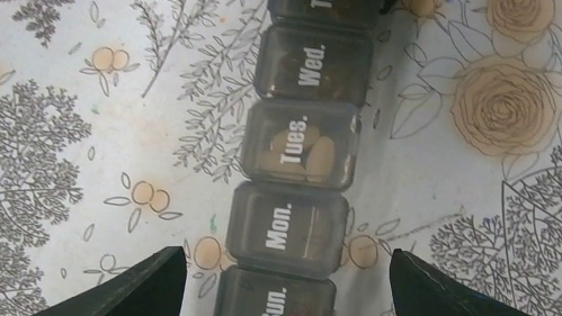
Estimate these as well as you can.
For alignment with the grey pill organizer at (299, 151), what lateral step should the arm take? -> right: 4 millimetres
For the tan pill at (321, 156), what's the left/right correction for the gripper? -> right: 11 millimetres
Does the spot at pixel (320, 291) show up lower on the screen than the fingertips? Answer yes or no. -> yes
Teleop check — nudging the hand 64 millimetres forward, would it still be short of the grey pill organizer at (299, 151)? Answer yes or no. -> no
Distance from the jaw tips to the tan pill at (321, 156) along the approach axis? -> 28 millimetres
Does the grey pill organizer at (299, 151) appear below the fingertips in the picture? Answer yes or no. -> no
